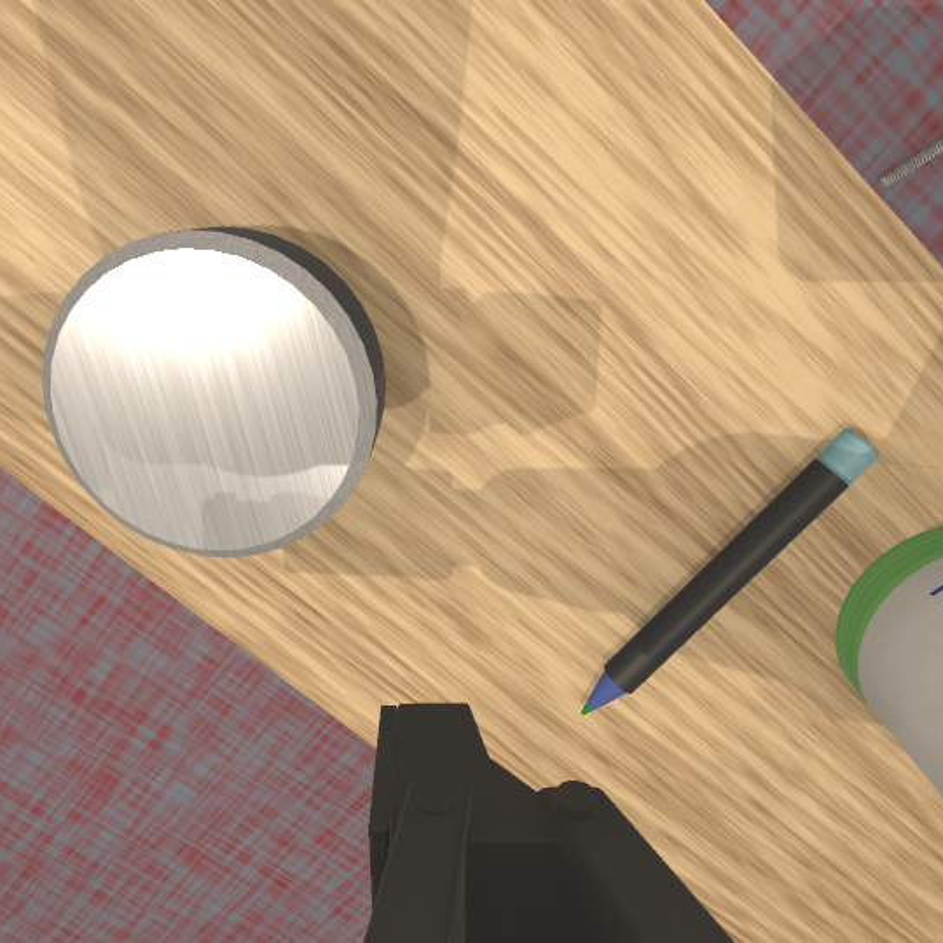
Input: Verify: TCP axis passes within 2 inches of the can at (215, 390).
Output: yes
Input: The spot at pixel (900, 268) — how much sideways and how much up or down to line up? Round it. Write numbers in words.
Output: seven inches right, two inches up
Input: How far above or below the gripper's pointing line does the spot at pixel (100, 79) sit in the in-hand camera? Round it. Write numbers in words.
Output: four inches up
